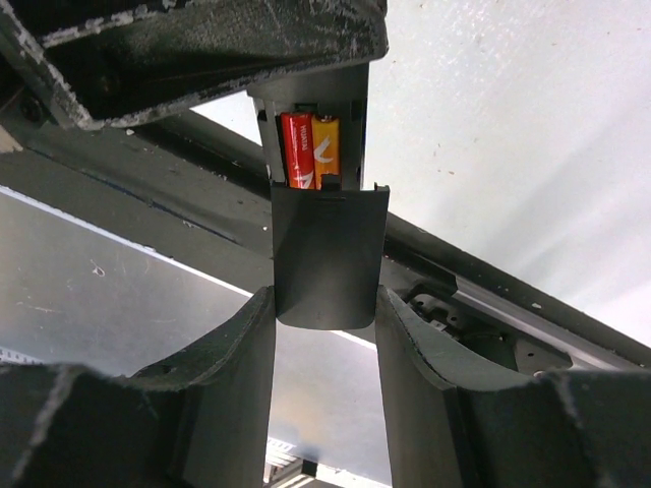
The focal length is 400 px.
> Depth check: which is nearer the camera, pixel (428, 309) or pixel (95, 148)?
Pixel (95, 148) is the nearer one.
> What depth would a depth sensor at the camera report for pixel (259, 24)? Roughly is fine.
I'd estimate 0.09m.
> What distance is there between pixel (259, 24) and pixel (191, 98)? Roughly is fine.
Around 0.03m.
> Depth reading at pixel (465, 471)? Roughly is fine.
Maybe 0.06m.
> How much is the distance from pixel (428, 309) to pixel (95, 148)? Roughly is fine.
That's roughly 0.33m.
